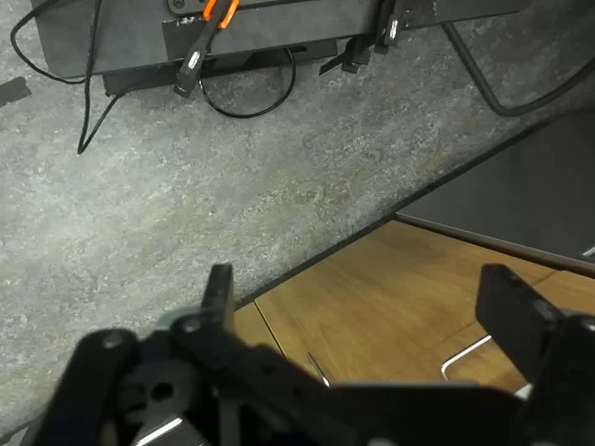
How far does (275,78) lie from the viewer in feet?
4.170

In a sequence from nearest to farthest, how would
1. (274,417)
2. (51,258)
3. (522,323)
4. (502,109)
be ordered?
(274,417) < (522,323) < (51,258) < (502,109)

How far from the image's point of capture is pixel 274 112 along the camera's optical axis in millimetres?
1293

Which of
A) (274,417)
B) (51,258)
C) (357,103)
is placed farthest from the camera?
(357,103)

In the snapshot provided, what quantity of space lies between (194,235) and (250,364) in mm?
1239

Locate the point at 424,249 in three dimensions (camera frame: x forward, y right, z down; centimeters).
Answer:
(104.7, 28.5, 6.1)

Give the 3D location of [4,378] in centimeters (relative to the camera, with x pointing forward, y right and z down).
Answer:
(124.6, -84.0, 44.8)

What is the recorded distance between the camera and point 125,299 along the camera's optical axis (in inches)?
50.50

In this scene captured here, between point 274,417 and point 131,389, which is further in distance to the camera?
point 131,389

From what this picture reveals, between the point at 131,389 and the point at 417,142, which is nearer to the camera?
the point at 131,389

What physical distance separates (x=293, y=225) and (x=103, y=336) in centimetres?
125.9

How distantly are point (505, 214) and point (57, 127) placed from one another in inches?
43.59

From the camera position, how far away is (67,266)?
48.35 inches

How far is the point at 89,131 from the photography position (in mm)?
1175

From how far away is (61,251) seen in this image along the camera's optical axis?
1217mm

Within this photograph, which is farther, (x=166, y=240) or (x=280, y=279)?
(x=280, y=279)

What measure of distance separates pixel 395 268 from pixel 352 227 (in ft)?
1.274

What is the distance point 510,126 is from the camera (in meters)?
1.498

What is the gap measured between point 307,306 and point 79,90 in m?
0.814

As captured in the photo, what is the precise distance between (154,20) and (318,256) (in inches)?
38.44

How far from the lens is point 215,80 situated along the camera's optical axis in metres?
1.230

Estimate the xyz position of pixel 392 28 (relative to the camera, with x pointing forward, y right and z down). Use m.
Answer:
(0.530, 0.107, -0.223)

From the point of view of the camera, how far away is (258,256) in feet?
4.432
